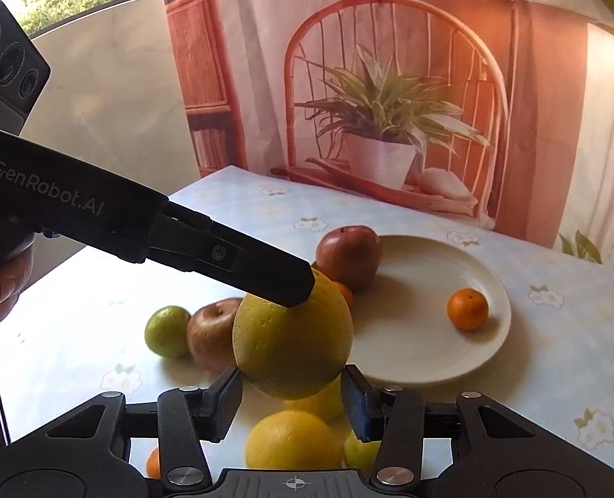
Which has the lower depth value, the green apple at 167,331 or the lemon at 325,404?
lemon
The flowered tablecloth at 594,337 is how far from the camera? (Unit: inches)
10.3
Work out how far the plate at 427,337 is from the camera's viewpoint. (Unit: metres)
0.287
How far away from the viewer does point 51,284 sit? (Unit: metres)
0.415
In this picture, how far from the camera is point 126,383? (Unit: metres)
0.270
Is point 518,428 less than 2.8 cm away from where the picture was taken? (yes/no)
no
